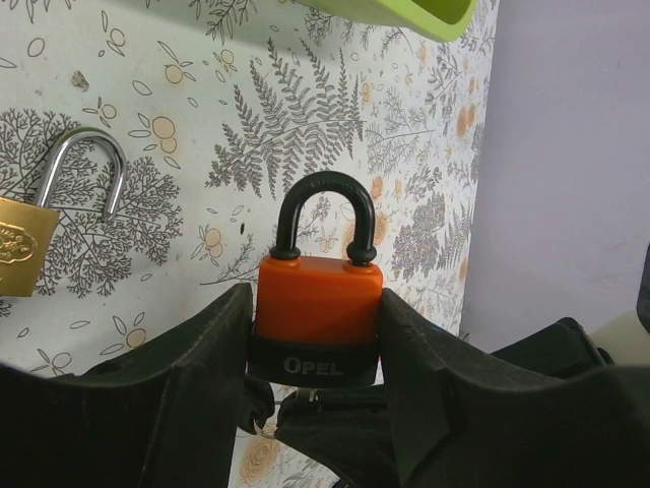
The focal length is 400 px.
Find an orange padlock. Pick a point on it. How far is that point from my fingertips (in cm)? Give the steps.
Where the fingertips would meet: pixel (313, 296), depth ≈ 14.9 cm
Orange padlock: pixel (318, 316), depth ≈ 13.0 cm
Ahead = object depth - fingertip depth = 13.0 - 14.9 = -1.9 cm
Right of the fingertips ≈ 0.2 cm
Down from the fingertips ≈ 0.4 cm
Distance = √(ahead² + right² + down²) = √((-1.9)² + 0.2² + 0.4²) = 2.0 cm
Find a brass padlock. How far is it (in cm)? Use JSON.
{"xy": [20, 253], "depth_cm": 12.9}
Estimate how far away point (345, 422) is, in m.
0.158
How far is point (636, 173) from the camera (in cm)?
53.8
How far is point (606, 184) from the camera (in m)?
0.559
